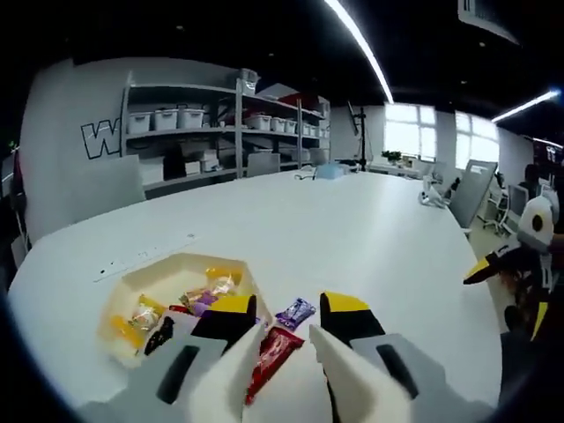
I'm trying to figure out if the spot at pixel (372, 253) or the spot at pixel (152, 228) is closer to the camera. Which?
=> spot at pixel (372, 253)
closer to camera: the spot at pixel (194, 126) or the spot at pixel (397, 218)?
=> spot at pixel (397, 218)
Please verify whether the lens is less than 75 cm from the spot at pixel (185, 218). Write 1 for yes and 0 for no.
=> 1
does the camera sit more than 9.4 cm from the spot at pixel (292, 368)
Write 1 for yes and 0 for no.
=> 1
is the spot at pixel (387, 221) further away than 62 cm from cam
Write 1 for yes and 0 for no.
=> 0
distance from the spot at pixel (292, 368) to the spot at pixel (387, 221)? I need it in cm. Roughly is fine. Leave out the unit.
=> 44
